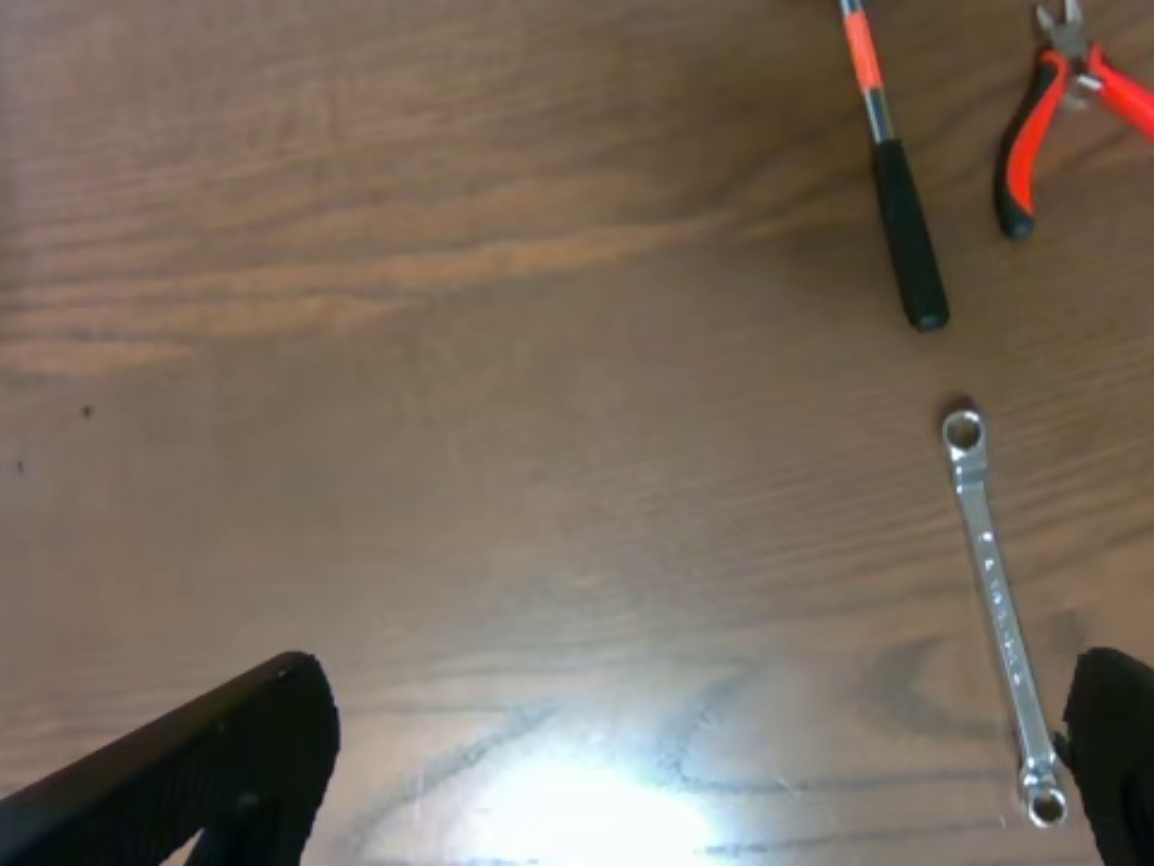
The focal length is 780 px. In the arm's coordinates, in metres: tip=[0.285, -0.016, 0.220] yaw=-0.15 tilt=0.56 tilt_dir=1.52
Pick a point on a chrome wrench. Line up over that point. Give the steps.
Chrome wrench: pixel (1042, 795)
Where the gripper would land: (719, 585)
Error right in the image ~ 0.128 m
Error up in the image ~ -0.080 m
Image right, in the arm's axes = (cos(yaw), sin(yaw)) = (cos(-0.15), sin(-0.15)) = (0.989, -0.149)
Image up, in the arm's axes = (-sin(yaw), cos(yaw)) = (0.149, 0.989)
Move = error right * image right + error up * image up = 0.128 * (0.989, -0.149) + (-0.080) * (0.149, 0.989) = (0.115, -0.098) m
Target = tip + move = (0.285, -0.016) + (0.115, -0.098) = (0.400, -0.114) m
Length of the move = sqrt(0.115**2 + (-0.098)**2) = 0.151 m
Lined up before the move (within 0.02 m)? 0.151 >= 0.02, so no
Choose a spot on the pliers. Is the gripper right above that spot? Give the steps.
Pliers: pixel (1068, 61)
Where the gripper would land: (719, 585)
Error right in the image ~ 0.148 m
Error up in the image ~ 0.222 m
Image right, in the arm's axes = (cos(yaw), sin(yaw)) = (cos(-0.15), sin(-0.15)) = (0.989, -0.149)
Image up, in the arm's axes = (-sin(yaw), cos(yaw)) = (0.149, 0.989)
Move = error right * image right + error up * image up = 0.148 * (0.989, -0.149) + 0.222 * (0.149, 0.989) = (0.179, 0.198) m
Target = tip + move = (0.285, -0.016) + (0.179, 0.198) = (0.464, 0.182) m
Length of the move = sqrt(0.179**2 + 0.198**2) = 0.267 m
Lined up (within 0.02 m)? 0.267 >= 0.02, so no
